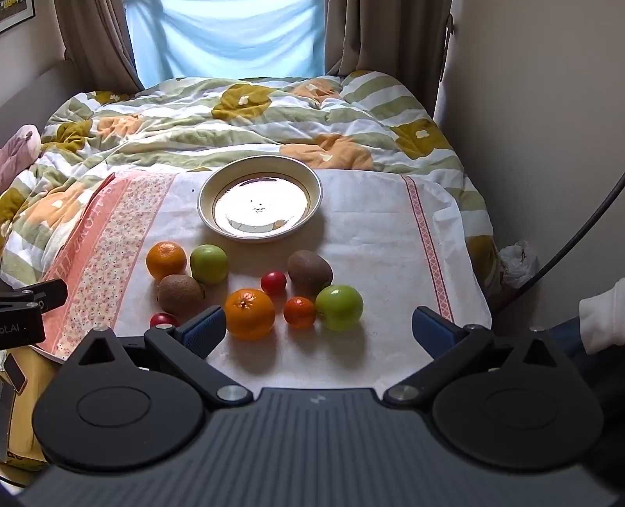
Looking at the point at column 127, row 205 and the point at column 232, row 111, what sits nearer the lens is the point at column 127, row 205.
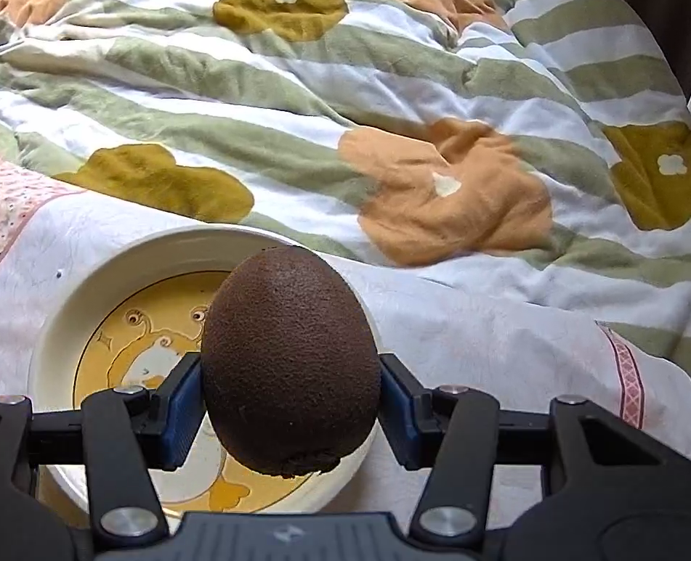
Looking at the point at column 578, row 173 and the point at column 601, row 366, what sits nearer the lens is the point at column 601, row 366.
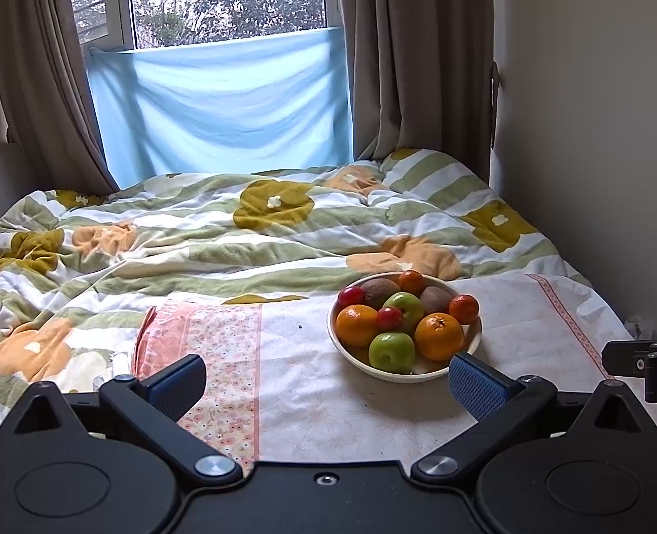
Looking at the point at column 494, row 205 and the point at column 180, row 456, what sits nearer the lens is the point at column 180, row 456.
